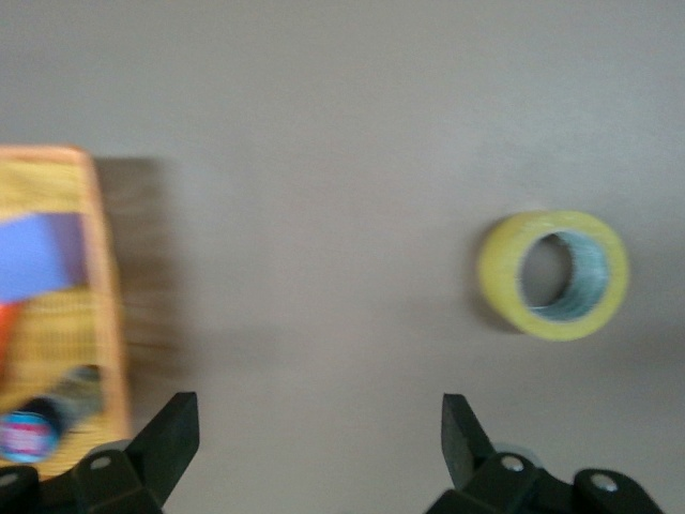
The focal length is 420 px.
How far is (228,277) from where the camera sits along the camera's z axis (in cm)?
39.1

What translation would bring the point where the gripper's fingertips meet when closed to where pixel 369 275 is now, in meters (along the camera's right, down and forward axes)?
(0.033, -0.049, 0.227)

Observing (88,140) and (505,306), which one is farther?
(88,140)

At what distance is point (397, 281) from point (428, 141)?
0.428ft

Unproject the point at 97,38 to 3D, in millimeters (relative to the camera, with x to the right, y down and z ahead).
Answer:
(-220, -198, 364)

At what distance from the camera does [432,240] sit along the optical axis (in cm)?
38.7

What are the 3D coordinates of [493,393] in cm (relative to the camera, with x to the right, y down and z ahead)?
(14.6, 13.0, 40.6)

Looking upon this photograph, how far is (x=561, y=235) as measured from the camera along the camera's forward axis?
37.6 centimetres

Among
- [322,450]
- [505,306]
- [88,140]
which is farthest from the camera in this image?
[322,450]

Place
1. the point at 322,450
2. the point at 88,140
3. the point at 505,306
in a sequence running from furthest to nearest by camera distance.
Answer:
the point at 322,450, the point at 88,140, the point at 505,306

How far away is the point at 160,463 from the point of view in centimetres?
12.1

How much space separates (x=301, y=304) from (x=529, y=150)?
0.833 feet

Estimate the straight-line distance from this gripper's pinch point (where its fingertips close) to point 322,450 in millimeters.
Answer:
281

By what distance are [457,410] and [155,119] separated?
36.2 cm

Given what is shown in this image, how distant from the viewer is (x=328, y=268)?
0.390m

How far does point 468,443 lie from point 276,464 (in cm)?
35.2

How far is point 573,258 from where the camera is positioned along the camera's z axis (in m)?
0.388

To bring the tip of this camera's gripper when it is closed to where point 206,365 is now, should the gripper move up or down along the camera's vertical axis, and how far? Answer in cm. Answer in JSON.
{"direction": "down", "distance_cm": 3.9}

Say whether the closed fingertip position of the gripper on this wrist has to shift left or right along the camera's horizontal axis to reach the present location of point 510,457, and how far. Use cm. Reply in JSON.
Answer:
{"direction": "right", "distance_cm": 5.2}

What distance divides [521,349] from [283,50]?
0.356 m

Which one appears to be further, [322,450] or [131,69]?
[322,450]

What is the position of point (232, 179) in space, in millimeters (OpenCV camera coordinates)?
(-104, -75, 379)

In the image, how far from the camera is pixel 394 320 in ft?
1.302

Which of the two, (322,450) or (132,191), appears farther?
(322,450)

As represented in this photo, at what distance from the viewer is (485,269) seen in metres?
0.376

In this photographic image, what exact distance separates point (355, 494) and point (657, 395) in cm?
31.5

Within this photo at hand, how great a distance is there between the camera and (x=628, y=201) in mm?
382
